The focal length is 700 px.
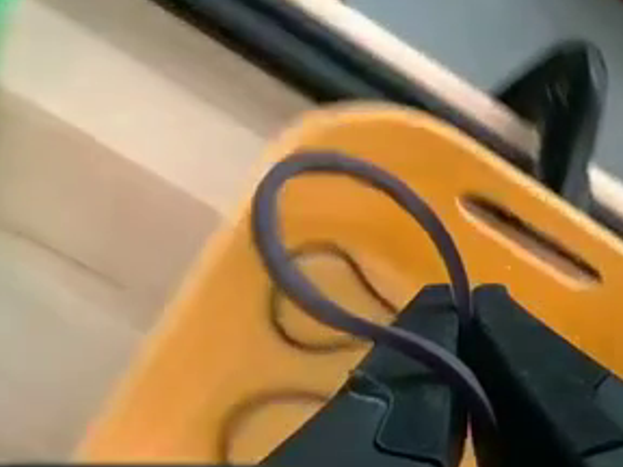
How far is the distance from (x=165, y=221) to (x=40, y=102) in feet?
0.178

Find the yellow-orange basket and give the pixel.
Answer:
(200, 349)

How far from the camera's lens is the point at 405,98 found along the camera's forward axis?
0.243m

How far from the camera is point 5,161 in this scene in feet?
0.742

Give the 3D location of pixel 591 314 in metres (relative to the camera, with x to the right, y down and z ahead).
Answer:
(0.082, 0.024, 0.198)

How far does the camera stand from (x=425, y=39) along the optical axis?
1.245 m

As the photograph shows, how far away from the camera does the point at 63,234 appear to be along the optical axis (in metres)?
0.225

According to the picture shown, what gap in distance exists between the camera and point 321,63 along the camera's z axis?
0.240 m

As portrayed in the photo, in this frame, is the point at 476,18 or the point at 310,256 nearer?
the point at 310,256

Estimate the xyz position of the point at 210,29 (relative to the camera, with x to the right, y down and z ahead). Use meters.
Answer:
(-0.034, -0.071, 0.248)

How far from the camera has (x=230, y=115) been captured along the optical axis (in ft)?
0.804

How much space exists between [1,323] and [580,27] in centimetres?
135.7

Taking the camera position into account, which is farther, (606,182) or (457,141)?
(606,182)

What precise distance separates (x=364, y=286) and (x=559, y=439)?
6.88 inches

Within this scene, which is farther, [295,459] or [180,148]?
[180,148]

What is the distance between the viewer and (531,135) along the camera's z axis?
0.254 metres

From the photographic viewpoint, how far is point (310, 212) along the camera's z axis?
21.7cm

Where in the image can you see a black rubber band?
(362, 217)

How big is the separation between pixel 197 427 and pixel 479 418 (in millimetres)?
142
